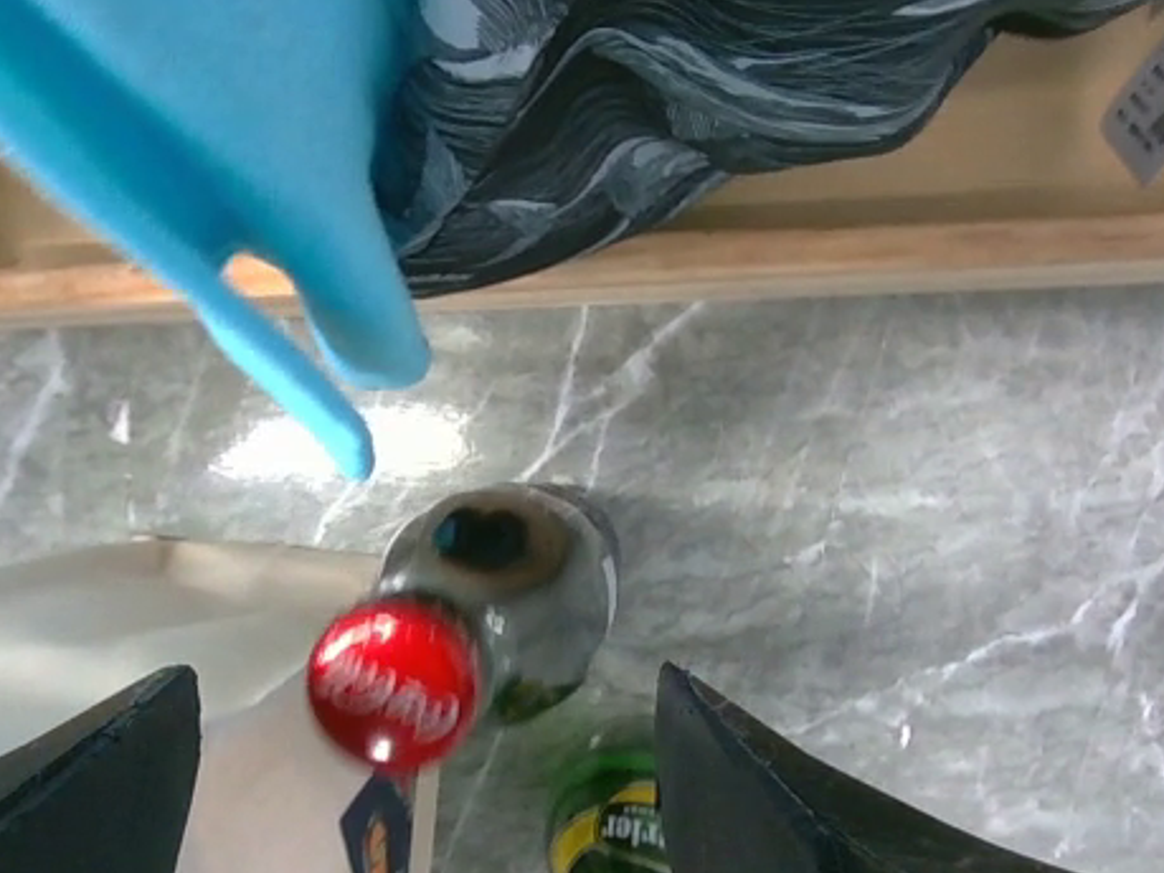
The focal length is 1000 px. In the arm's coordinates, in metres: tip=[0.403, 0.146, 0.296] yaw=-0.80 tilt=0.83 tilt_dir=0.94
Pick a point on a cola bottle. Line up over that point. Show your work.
Cola bottle: at (445, 600)
Where the gripper would land: (420, 691)
Offset right in the picture ≈ 0.001 m
Offset up in the picture ≈ 0.013 m
Picture right, in the arm's axes = (cos(yaw), sin(yaw)) = (cos(-0.80), sin(-0.80)) = (0.697, -0.717)
Picture up, in the arm's axes = (-sin(yaw), cos(yaw)) = (0.717, 0.697)
Move = offset right × picture right + offset up × picture up = 0.001 × (0.697, -0.717) + 0.013 × (0.717, 0.697) = (0.010, 0.008) m
Goal = tip + move = (0.403, 0.146) + (0.010, 0.008) = (0.413, 0.154) m
Length of the move = √(0.010² + 0.008²) = 0.013 m
Already lined up (within 0.02 m)? 0.013 < 0.02, so yes
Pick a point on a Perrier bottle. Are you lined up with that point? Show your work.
Perrier bottle: at (607, 851)
Where the gripper would land: (420, 691)
Offset right in the picture ≈ 0.021 m
Offset up in the picture ≈ -0.076 m
Picture right, in the arm's axes = (cos(yaw), sin(yaw)) = (cos(-0.80), sin(-0.80)) = (0.697, -0.717)
Picture up, in the arm's axes = (-sin(yaw), cos(yaw)) = (0.717, 0.697)
Move = offset right × picture right + offset up × picture up = 0.021 × (0.697, -0.717) + (-0.076) × (0.717, 0.697) = (-0.040, -0.068) m
Goal = tip + move = (0.403, 0.146) + (-0.040, -0.068) = (0.363, 0.078) m
Length of the move = √((-0.040)² + (-0.068)²) = 0.079 m
Lined up (within 0.02 m)? 0.079 ≥ 0.02, so no
